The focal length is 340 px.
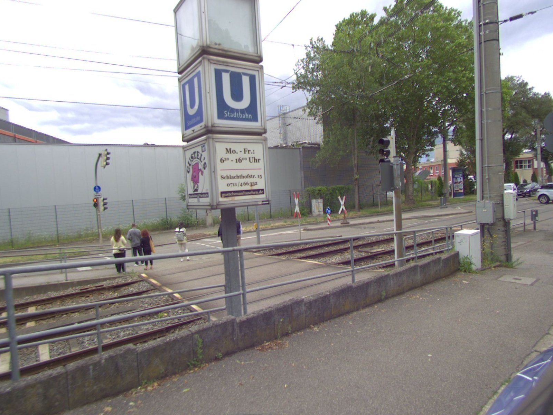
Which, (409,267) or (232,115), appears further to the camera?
(409,267)

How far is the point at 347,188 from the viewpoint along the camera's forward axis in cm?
3837

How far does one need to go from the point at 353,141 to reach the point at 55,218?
87.3ft

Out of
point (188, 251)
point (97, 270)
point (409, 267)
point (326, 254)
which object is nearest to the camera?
point (409, 267)

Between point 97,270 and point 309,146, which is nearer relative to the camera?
point 97,270

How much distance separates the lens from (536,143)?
6375cm

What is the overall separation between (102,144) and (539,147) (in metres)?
70.2

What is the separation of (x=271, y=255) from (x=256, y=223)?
48.7 feet

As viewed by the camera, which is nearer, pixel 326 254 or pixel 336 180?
pixel 326 254

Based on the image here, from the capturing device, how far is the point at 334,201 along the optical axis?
37.0m

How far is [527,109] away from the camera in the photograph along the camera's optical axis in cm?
5089

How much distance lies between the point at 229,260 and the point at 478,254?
848cm

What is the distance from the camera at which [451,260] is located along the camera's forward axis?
7137 millimetres

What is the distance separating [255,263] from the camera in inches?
491

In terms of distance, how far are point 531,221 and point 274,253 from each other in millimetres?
14262

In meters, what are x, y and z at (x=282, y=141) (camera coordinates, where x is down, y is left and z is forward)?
(-8.63, -0.81, 46.45)

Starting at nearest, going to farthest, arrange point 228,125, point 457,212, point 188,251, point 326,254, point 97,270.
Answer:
point 228,125
point 97,270
point 326,254
point 188,251
point 457,212

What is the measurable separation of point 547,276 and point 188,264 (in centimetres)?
1044

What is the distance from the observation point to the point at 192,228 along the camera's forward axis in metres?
27.0

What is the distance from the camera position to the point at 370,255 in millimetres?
13232

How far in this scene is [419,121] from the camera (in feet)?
127

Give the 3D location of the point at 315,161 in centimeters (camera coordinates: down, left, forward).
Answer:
(-506, -435, 3935)

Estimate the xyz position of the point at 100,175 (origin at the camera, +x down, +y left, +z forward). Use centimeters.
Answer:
(-247, 1402, 2633)
